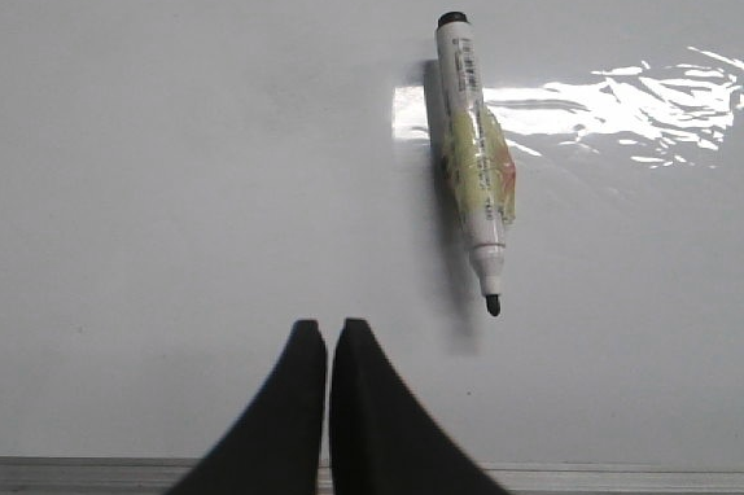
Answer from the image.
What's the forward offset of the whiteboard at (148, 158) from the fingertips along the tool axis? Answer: Approx. 16.9 cm.
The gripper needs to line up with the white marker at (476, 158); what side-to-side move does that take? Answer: It's 6.0 cm right.
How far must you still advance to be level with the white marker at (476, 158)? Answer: 14.2 cm forward.
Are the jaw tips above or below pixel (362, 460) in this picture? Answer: In the picture, the jaw tips are above pixel (362, 460).
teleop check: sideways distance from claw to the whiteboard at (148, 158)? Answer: It comes to 7.7 cm left.
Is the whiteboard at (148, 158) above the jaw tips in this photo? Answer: Yes.
